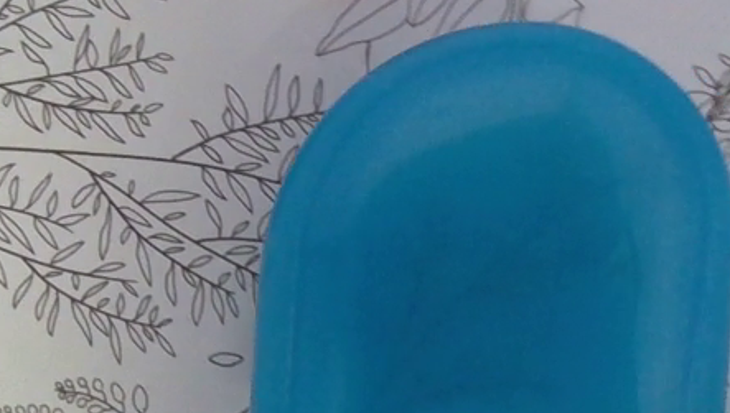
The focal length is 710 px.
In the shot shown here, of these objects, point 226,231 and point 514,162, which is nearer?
point 514,162

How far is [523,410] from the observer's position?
87 mm

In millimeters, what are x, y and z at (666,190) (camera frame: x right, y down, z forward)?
(38, -2, 86)

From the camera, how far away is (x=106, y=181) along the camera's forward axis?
0.406 feet

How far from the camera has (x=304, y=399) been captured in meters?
0.090

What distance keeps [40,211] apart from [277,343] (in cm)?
5.8

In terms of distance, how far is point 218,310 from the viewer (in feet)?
0.395

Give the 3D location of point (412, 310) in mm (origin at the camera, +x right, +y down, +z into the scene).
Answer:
(6, 13, 89)

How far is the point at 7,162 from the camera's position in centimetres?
12.7

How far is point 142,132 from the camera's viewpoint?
0.402 feet

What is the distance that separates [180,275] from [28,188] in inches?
1.20

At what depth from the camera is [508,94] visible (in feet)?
0.287

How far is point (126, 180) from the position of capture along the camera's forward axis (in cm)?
12.3

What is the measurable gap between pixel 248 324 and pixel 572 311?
0.057 meters

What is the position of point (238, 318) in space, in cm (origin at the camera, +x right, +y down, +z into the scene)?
(-2.1, 1.9, 12.0)

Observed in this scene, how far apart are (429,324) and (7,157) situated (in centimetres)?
8.2

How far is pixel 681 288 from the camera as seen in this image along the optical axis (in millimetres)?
86

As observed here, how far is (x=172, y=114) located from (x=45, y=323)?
1.69 inches

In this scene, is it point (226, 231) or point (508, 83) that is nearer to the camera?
point (508, 83)

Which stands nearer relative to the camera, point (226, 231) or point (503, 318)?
point (503, 318)
